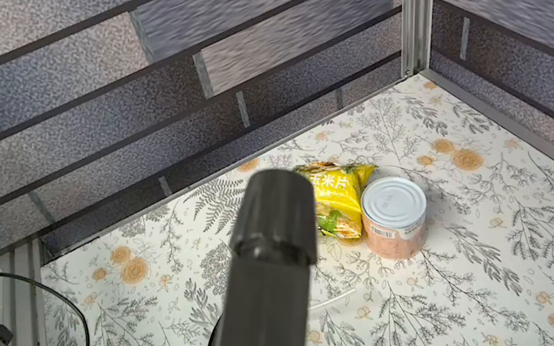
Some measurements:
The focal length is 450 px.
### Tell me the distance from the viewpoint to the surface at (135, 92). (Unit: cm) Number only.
64.2

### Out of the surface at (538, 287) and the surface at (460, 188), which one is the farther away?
surface at (460, 188)

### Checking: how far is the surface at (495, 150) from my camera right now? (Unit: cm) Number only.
67.1

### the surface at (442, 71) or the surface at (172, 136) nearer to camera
surface at (172, 136)

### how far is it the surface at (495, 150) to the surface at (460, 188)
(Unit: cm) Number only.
8.8

